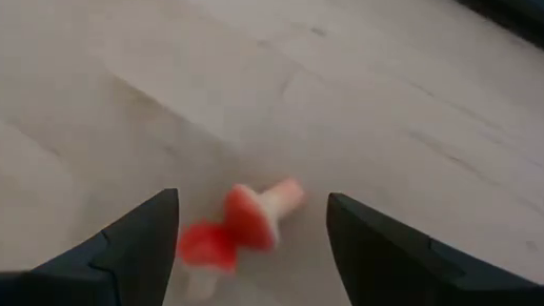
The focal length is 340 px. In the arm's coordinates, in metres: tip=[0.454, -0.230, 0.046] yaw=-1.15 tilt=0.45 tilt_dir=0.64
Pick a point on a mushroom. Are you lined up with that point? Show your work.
Mushroom: pixel (257, 211)
Spot straight below the gripper: (257, 196)
Offset right in the image ≈ 0.000 m
Offset up in the image ≈ -0.007 m
Image right, in the arm's axes = (cos(yaw), sin(yaw)) = (cos(-1.15), sin(-1.15)) = (0.408, -0.913)
Image up, in the arm's axes = (-sin(yaw), cos(yaw)) = (0.913, 0.408)
Move = offset right × image right + offset up × image up = 0.000 × (0.408, -0.913) + (-0.007) × (0.913, 0.408) = (-0.006, -0.003) m
Goal = tip + move = (0.454, -0.230) + (-0.006, -0.003) = (0.448, -0.233) m
Distance to move = √((-0.006)² + (-0.003)²) = 0.007 m
Lined up (within 0.02 m)? 0.007 < 0.02, so yes
